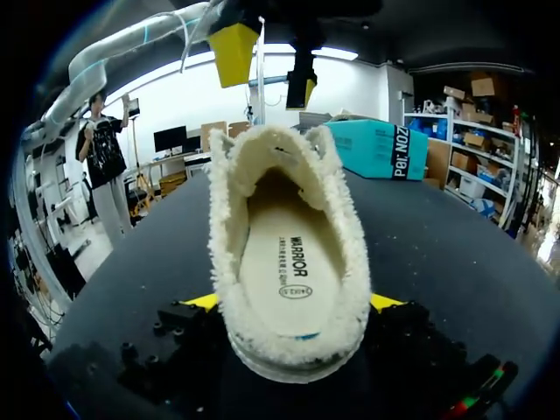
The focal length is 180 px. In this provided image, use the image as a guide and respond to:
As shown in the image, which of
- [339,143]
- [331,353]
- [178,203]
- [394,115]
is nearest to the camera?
[331,353]

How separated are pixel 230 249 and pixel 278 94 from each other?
3.388 metres

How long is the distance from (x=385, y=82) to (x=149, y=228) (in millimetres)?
4467

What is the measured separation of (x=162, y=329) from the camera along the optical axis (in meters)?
0.051

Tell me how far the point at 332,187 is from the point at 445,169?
7.657 ft

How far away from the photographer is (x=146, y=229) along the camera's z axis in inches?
8.18

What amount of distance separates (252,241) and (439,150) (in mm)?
2436

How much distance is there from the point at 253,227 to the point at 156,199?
10.534ft

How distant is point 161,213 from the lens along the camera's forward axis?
260mm

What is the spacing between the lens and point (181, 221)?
8.95 inches

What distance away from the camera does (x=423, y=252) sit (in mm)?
156

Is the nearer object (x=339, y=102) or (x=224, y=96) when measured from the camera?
(x=224, y=96)

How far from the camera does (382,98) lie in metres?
2.891

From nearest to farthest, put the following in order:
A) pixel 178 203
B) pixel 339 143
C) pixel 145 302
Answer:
pixel 145 302
pixel 178 203
pixel 339 143

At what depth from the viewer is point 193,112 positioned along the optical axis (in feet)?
7.988

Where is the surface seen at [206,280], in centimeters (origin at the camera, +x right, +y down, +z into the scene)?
(-7.0, 4.6, 13.3)

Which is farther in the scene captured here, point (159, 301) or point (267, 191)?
point (267, 191)

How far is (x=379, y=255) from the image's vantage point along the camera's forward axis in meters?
0.157

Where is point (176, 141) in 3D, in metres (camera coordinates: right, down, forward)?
(-1.871, -1.340, 2.319)

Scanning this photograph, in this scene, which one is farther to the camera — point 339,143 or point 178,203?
point 339,143

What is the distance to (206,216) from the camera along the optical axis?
0.786 ft

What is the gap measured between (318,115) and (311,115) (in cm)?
12.5

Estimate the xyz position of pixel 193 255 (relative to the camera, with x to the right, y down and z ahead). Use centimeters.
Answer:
(-9.7, 3.1, 16.1)
